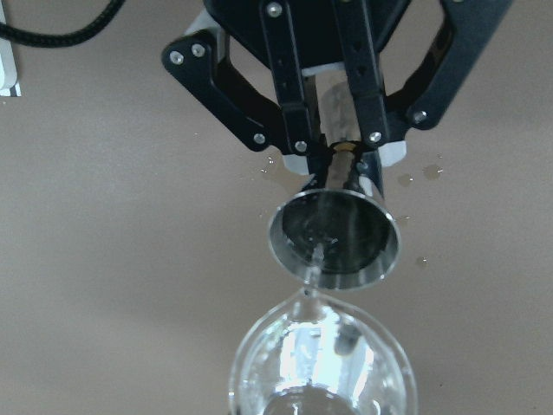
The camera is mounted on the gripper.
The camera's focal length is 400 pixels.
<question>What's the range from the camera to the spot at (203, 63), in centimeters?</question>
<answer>16.4 cm</answer>
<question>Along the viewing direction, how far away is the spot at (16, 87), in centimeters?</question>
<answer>38.5 cm</answer>
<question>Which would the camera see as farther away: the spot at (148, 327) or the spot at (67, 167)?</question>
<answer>the spot at (148, 327)</answer>
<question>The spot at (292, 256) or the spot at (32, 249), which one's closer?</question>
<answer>the spot at (292, 256)</answer>
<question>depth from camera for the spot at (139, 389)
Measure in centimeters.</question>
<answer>52.1 cm</answer>
